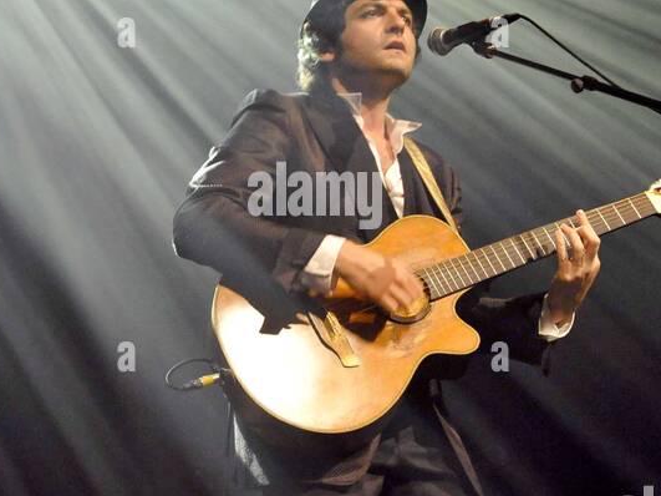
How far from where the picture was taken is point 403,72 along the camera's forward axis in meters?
4.12

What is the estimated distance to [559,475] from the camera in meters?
6.09

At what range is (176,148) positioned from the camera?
650 cm

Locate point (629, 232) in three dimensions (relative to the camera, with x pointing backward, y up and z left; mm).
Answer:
(-6335, 76, -1446)

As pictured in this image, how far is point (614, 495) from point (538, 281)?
1089 mm

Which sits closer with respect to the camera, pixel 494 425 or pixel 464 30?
pixel 464 30

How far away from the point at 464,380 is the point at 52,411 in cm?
214

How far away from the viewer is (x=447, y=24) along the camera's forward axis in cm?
642

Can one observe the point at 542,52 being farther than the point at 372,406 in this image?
Yes

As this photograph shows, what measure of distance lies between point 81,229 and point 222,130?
36.8 inches

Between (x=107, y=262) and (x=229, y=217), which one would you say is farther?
(x=107, y=262)

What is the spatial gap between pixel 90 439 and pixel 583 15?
10.6 ft

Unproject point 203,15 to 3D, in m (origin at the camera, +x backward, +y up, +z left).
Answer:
(-6.45, 1.15, 0.63)

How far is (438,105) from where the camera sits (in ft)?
20.9

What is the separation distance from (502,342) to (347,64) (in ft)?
3.26

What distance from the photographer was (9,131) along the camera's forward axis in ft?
21.8

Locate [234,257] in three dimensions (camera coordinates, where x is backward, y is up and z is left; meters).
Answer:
(-3.66, -0.03, 0.27)

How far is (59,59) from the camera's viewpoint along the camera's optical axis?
6.48 metres

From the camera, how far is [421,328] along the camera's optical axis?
12.2ft

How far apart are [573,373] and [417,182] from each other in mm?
2493

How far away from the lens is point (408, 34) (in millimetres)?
4120
